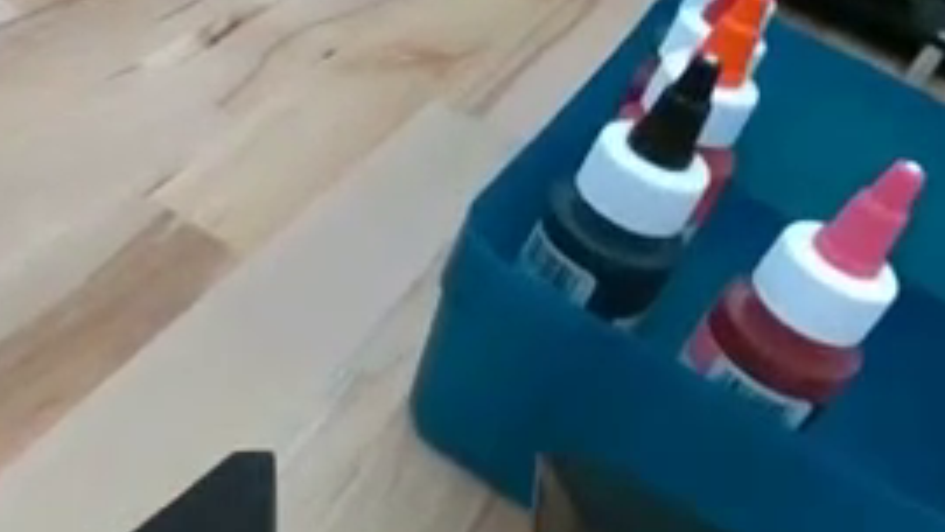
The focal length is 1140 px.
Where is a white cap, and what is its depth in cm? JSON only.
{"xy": [642, 194], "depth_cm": 25.7}
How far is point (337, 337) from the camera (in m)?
0.34
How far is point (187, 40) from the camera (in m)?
0.44
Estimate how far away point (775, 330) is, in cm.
25.1
